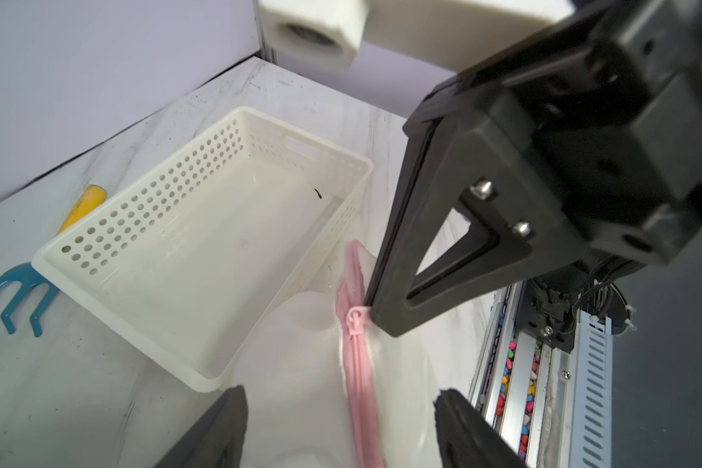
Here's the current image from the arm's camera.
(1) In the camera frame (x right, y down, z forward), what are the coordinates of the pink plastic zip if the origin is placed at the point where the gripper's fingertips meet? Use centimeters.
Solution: (0.3, -2.1, 2.9)
